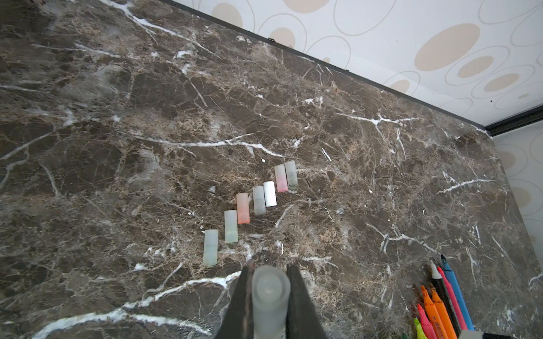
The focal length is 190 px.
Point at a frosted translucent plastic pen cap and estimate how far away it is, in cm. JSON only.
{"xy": [268, 185], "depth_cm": 26.2}
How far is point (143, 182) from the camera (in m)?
0.220
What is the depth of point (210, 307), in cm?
21.0
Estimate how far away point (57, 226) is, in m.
0.184
